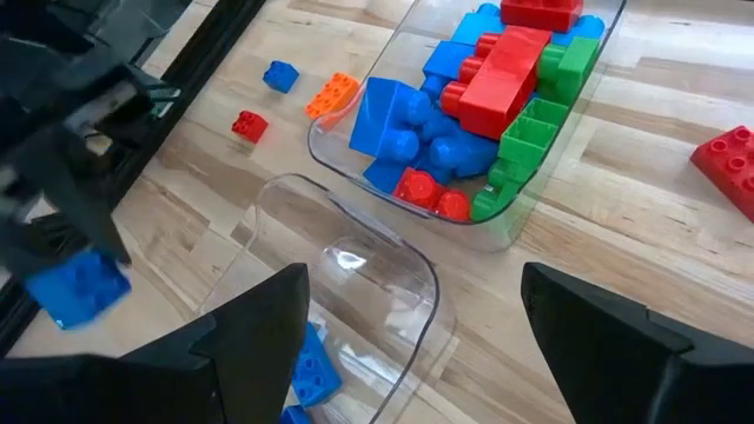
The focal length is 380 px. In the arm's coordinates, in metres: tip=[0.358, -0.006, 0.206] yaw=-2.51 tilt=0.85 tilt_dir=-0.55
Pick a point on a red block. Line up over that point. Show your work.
Red block: pixel (723, 157)
Going straight down, the gripper lands at: (512, 342)
Gap right in the picture ≈ 0.161 m
Gap up in the picture ≈ 0.117 m
Picture right, in the arm's axes = (cos(yaw), sin(yaw)) = (cos(-2.51), sin(-2.51)) = (-0.807, -0.590)
Picture up, in the arm's axes = (-sin(yaw), cos(yaw)) = (0.590, -0.807)
Move = gap right · picture right + gap up · picture up = 0.161 · (-0.807, -0.590) + 0.117 · (0.590, -0.807) = (-0.061, -0.189) m
New position = tip + move = (0.358, -0.006) + (-0.061, -0.189) = (0.297, -0.195) m
Distance to move = √((-0.061)² + (-0.189)²) = 0.199 m
Lined up before moving (within 0.02 m)? 0.199 ≥ 0.02, so no
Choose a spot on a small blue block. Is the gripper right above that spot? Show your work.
Small blue block: pixel (280, 75)
Going straight down, the gripper lands at: (512, 342)
Gap right in the picture ≈ -0.234 m
Gap up in the picture ≈ 0.325 m
Picture right, in the arm's axes = (cos(yaw), sin(yaw)) = (cos(-2.51), sin(-2.51)) = (-0.807, -0.590)
Picture up, in the arm's axes = (-sin(yaw), cos(yaw)) = (0.590, -0.807)
Move = gap right · picture right + gap up · picture up = -0.234 · (-0.807, -0.590) + 0.325 · (0.590, -0.807) = (0.381, -0.124) m
New position = tip + move = (0.358, -0.006) + (0.381, -0.124) = (0.739, -0.130) m
Distance to move = √(0.381² + (-0.124)²) = 0.401 m
Lined up (within 0.02 m)? 0.401 ≥ 0.02, so no
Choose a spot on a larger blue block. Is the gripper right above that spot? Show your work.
Larger blue block: pixel (396, 106)
Going straight down, the gripper lands at: (512, 342)
Gap right in the picture ≈ -0.057 m
Gap up in the picture ≈ 0.177 m
Picture right, in the arm's axes = (cos(yaw), sin(yaw)) = (cos(-2.51), sin(-2.51)) = (-0.807, -0.590)
Picture up, in the arm's axes = (-sin(yaw), cos(yaw)) = (0.590, -0.807)
Move = gap right · picture right + gap up · picture up = -0.057 · (-0.807, -0.590) + 0.177 · (0.590, -0.807) = (0.150, -0.109) m
New position = tip + move = (0.358, -0.006) + (0.150, -0.109) = (0.508, -0.115) m
Distance to move = √(0.150² + (-0.109)²) = 0.185 m
Lined up (within 0.02 m)? 0.185 ≥ 0.02, so no
